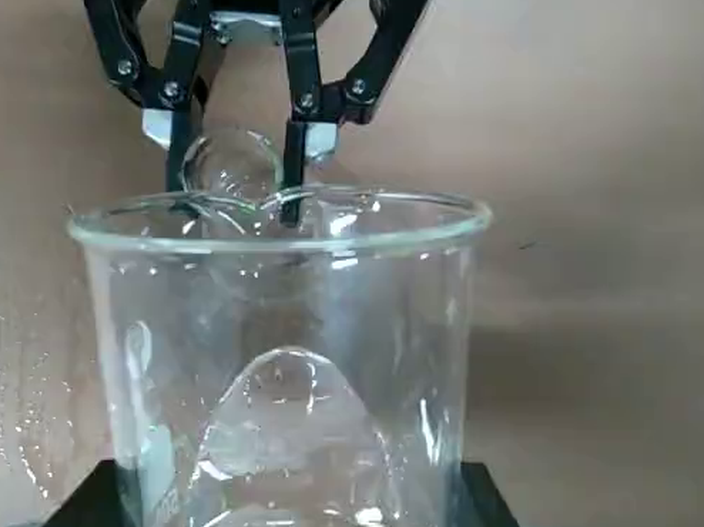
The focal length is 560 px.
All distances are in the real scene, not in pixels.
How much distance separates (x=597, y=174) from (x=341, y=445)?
26.0 centimetres

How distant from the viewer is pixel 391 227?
324mm

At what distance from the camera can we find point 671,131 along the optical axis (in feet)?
1.270

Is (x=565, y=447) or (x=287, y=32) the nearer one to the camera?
(x=287, y=32)

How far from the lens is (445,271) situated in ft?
1.042

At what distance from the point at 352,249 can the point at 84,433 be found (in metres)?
0.223

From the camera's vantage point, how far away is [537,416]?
0.366m

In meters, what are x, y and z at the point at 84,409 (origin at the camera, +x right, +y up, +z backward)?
(-0.168, -0.092, -0.335)

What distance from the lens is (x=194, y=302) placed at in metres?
0.213

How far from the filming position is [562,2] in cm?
38.3

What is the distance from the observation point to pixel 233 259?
220 mm

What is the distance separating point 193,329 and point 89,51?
0.768ft

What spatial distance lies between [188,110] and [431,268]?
0.160 m

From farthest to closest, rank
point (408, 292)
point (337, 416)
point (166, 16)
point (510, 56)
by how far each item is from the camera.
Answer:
point (510, 56) > point (166, 16) > point (408, 292) > point (337, 416)

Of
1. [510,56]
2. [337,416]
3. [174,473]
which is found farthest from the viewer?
[510,56]

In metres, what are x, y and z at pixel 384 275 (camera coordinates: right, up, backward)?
(0.015, -0.006, -0.274)

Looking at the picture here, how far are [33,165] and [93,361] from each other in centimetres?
12.9

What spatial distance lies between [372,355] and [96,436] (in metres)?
0.193

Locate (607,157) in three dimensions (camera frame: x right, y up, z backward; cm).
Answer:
(17.1, 7.1, -38.1)

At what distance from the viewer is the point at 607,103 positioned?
383 mm

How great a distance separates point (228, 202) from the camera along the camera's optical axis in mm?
226

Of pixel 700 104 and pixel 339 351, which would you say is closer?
pixel 339 351

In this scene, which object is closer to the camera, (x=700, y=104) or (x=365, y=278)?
(x=365, y=278)
